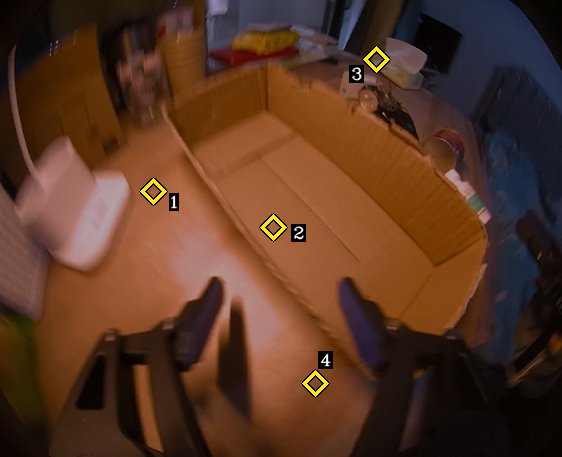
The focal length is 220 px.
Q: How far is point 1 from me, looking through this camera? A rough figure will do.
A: Around 18 cm.
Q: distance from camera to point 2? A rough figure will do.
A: 17 cm, roughly.
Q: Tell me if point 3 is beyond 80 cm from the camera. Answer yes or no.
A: No
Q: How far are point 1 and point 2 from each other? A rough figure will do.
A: About 12 cm.
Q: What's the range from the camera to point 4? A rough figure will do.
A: Estimated at 11 cm.
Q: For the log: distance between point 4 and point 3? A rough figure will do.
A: They're about 63 cm apart.
